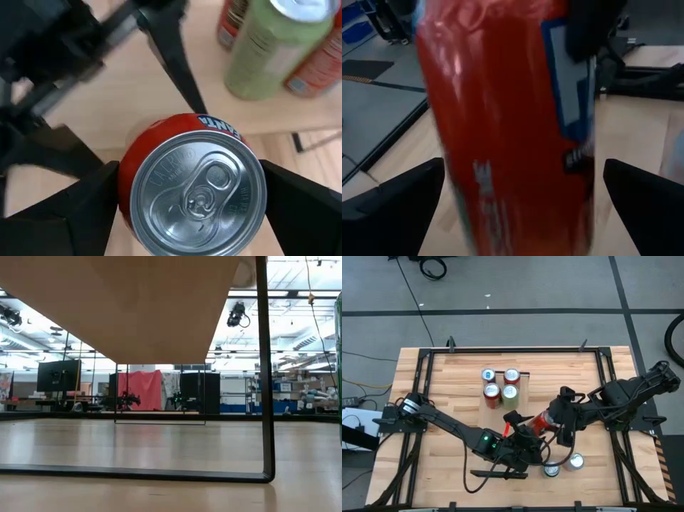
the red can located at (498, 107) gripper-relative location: Left 12 millimeters / up 37 millimeters / back 26 millimeters.
